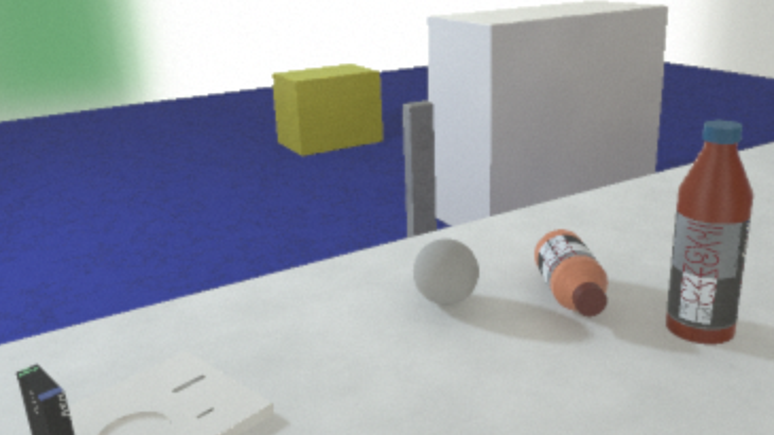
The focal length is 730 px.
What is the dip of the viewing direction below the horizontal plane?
21 degrees

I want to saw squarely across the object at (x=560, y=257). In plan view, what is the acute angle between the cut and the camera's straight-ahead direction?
87 degrees

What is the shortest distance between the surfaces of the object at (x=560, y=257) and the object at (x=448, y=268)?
2.6in

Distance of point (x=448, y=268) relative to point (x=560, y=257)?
4.4in

